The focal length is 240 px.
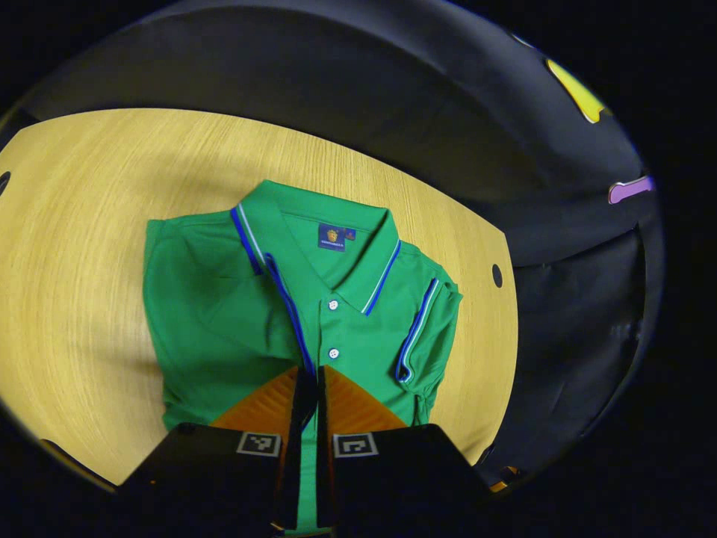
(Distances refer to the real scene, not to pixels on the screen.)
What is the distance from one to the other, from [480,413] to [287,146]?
50.4cm

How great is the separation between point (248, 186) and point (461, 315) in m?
0.297

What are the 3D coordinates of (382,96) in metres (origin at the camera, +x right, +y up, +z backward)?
(0.034, 0.194, -0.178)

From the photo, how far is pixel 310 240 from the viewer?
19.6 centimetres

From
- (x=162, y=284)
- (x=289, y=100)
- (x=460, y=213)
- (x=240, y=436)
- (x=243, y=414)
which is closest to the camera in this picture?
(x=240, y=436)

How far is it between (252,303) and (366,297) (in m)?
0.097

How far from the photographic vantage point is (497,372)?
1.100 ft

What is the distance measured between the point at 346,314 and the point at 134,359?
171 mm

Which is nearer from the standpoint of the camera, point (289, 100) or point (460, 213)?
point (289, 100)

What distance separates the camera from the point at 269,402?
9.2 centimetres

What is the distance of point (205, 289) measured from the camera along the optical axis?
0.464 ft

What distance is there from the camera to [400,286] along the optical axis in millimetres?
236

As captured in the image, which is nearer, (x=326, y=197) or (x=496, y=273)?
(x=326, y=197)

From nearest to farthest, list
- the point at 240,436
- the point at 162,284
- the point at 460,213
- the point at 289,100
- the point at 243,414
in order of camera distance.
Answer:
the point at 240,436 → the point at 243,414 → the point at 162,284 → the point at 289,100 → the point at 460,213

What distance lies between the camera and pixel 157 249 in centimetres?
12.1

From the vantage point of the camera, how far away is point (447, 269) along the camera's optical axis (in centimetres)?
29.5

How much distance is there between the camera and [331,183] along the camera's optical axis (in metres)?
0.228

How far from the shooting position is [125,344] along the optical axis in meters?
0.093

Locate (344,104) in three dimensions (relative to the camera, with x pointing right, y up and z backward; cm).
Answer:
(-0.4, 19.0, -18.9)

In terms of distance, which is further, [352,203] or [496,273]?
[496,273]

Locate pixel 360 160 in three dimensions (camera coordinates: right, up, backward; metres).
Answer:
(0.007, 0.149, -0.263)

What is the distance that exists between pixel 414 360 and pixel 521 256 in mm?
631

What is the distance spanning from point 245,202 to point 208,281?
7.7cm
